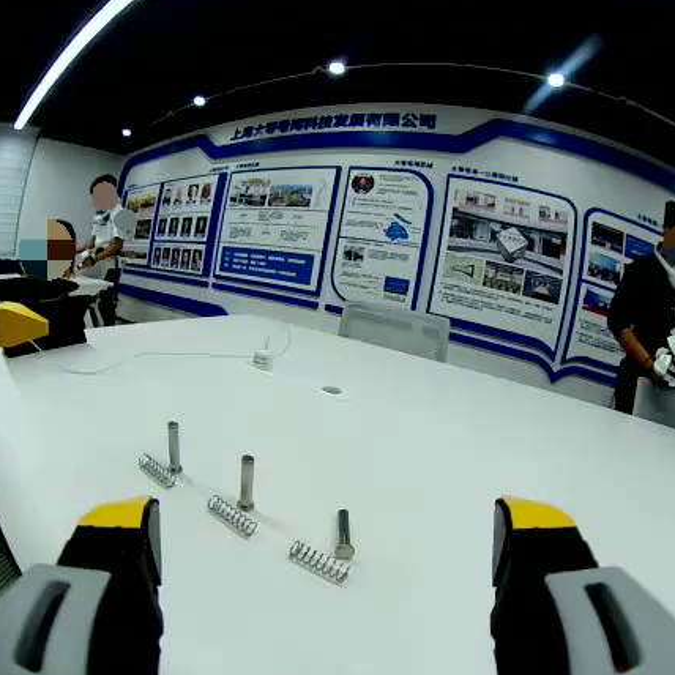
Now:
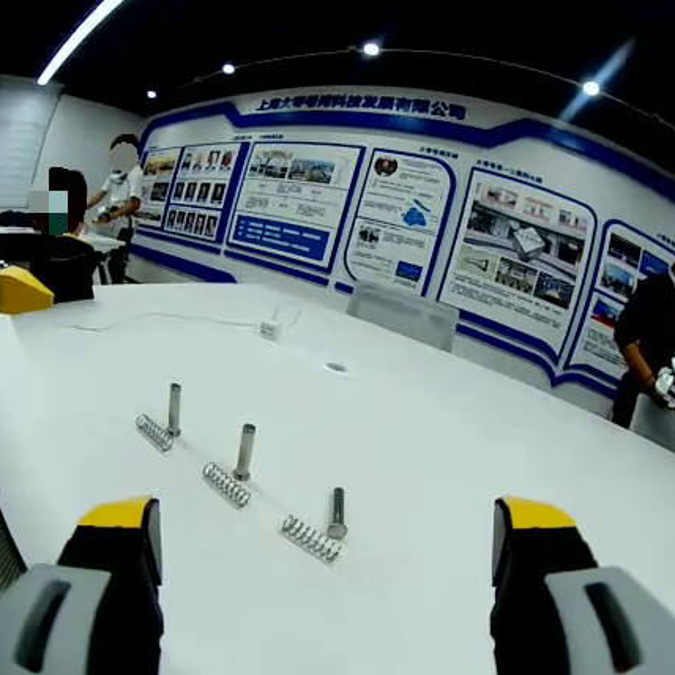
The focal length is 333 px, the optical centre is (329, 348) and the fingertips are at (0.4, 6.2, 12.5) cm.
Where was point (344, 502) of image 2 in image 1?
[349, 522]
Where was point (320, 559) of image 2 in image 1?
[330, 580]
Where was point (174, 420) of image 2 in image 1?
[174, 457]
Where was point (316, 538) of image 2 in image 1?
[324, 561]
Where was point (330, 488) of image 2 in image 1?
[334, 510]
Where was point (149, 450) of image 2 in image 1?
[152, 487]
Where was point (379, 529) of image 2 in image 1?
[384, 544]
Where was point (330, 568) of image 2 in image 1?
[339, 588]
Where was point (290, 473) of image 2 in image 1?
[294, 498]
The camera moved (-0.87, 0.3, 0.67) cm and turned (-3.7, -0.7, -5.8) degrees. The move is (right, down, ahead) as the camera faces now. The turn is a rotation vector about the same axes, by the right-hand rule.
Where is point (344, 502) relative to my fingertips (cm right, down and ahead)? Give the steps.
In image 1: (349, 522)
Lens distortion: too large to triangulate
Estimated depth ≈ 29.6 cm
Right of the camera ≈ 1.5 cm
Down from the camera ≈ 14.8 cm
From the fingertips = (right, down, depth) − fingertips = (1.5, 14.8, 29.6) − (0.4, 6.2, 12.5) = (1.1, 8.6, 17.1) cm
If I closed now, would that point be between the fingertips? no
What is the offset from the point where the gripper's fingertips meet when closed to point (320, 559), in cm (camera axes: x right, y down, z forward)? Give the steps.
In image 1: (330, 580)
Lens distortion: too large to triangulate
Estimated depth ≈ 22.3 cm
Right of the camera ≈ -0.6 cm
Down from the camera ≈ 16.5 cm
From the fingertips = (right, down, depth) − fingertips = (-0.6, 16.5, 22.3) − (0.4, 6.2, 12.5) = (-1.0, 10.3, 9.8) cm
If I closed now, would that point be between the fingertips? no
